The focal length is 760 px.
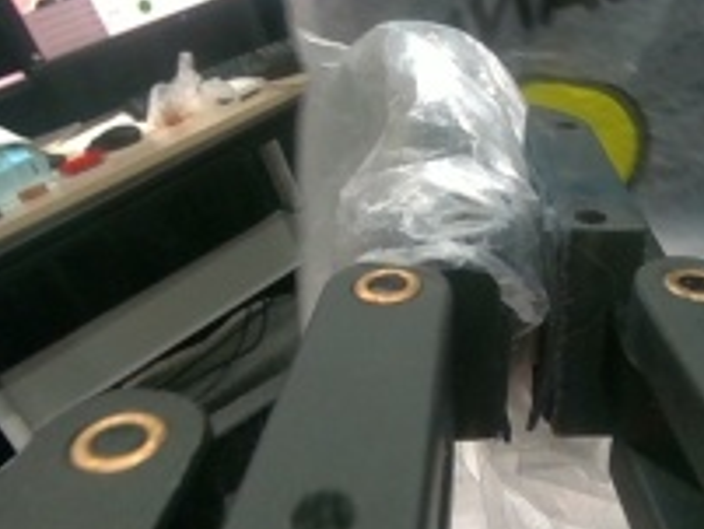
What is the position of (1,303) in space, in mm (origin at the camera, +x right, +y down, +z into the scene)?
(-681, 73, 1615)

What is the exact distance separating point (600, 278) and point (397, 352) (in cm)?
2.9

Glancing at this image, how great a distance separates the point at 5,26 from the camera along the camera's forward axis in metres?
1.502

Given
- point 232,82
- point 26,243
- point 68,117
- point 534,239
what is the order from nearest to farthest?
point 534,239 → point 26,243 → point 232,82 → point 68,117

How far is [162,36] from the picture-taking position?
6.195 ft

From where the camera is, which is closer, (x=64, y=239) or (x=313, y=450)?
(x=313, y=450)

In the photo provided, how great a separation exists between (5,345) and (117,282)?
0.840ft

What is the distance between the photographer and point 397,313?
73 mm

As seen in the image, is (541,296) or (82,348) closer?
(541,296)

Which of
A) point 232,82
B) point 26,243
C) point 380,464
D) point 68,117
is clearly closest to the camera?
point 380,464

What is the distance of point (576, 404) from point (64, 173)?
51.52 inches

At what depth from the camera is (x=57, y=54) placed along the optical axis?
5.090ft

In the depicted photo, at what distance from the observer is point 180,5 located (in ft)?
5.264

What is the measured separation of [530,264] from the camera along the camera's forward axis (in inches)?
3.49

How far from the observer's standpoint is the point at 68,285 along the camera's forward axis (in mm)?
1710

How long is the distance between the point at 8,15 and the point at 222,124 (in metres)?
0.540

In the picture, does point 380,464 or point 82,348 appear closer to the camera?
point 380,464

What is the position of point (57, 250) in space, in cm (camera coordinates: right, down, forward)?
(-38.3, -2.0, 106.8)

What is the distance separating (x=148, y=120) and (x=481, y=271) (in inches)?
57.00

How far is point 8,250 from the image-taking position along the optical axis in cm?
104.1

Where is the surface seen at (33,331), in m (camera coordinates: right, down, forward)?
(-0.637, 0.132, 1.656)

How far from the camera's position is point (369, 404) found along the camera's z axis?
62 millimetres

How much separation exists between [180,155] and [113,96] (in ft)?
2.067
